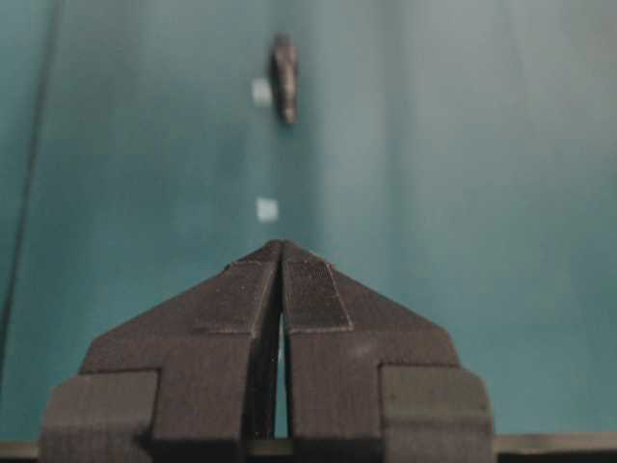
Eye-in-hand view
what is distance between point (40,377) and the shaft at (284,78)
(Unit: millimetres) 246 millimetres
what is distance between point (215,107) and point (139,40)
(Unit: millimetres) 80 millimetres
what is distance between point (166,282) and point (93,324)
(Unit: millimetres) 48 millimetres
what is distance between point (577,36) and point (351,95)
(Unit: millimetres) 180 millimetres
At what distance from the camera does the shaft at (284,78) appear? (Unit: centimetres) 42.6 centimetres
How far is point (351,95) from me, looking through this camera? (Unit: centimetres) 42.7 centimetres
